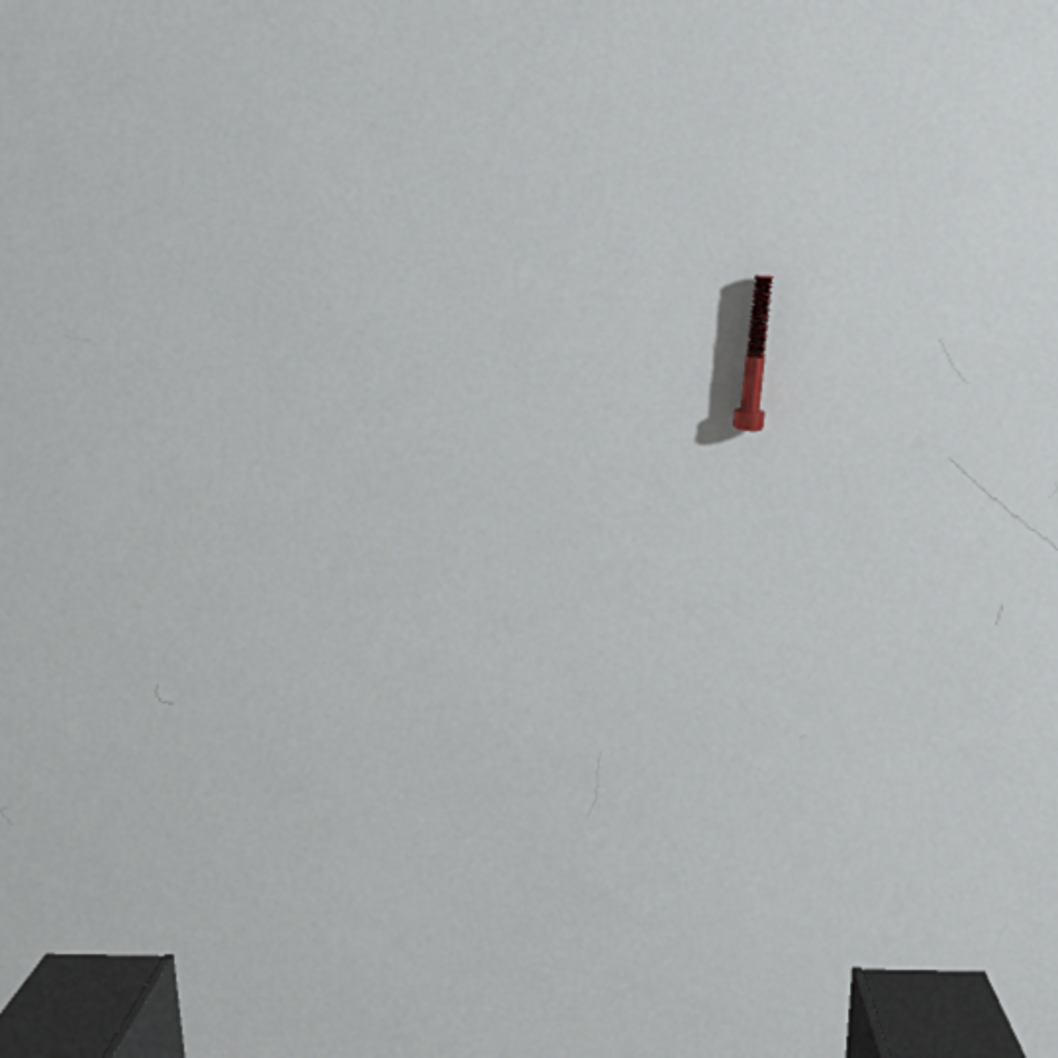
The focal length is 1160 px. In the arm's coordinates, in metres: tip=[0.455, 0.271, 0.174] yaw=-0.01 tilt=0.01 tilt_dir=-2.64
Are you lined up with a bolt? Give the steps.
Bolt: pixel (755, 359)
Going straight down, the gripper lands at: (593, 466)
Error right in the image ≈ 0.048 m
Error up in the image ≈ 0.034 m
Image right, in the arm's axes = (cos(yaw), sin(yaw)) = (cos(-0.01), sin(-0.01)) = (1.000, -0.010)
Image up, in the arm's axes = (-sin(yaw), cos(yaw)) = (0.010, 1.000)
Move = error right × image right + error up × image up = 0.048 × (1.000, -0.010) + 0.034 × (0.010, 1.000) = (0.048, 0.034) m
Goal = tip + move = (0.455, 0.271) + (0.048, 0.034) = (0.503, 0.305) m
Length of the move = √(0.048² + 0.034²) = 0.059 m
Lined up (within 0.02 m)? 0.059 ≥ 0.02, so no
